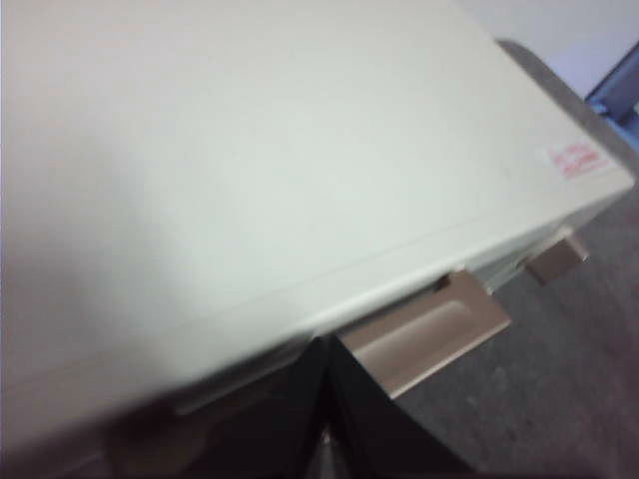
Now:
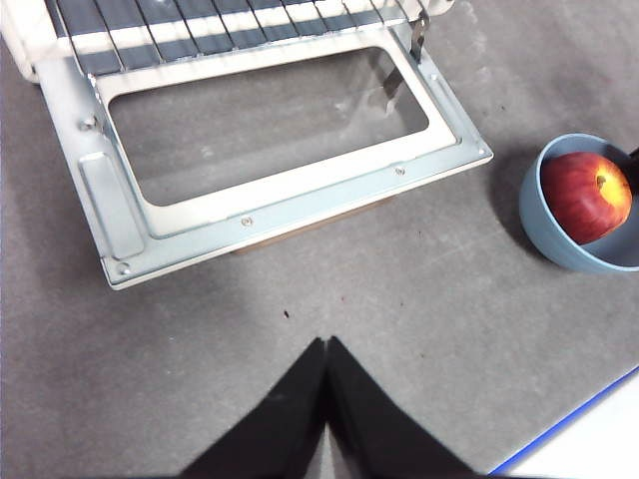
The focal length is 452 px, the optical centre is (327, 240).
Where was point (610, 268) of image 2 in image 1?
out of view
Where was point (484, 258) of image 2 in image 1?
out of view
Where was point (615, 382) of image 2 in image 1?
out of view
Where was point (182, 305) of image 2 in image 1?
out of view
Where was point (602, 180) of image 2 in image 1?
out of view
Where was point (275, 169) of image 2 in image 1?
out of view
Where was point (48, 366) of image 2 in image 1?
out of view
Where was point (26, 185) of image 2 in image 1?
out of view
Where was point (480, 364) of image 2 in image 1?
out of view
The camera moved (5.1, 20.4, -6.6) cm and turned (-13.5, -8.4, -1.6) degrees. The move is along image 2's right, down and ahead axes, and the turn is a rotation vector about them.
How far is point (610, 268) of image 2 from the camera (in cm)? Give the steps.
Same point in image 1: out of view, so can't triangulate
Depth by eye ~ 34.0 cm
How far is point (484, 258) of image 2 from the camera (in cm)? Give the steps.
Same point in image 1: out of view, so can't triangulate
Depth by eye ~ 37.8 cm
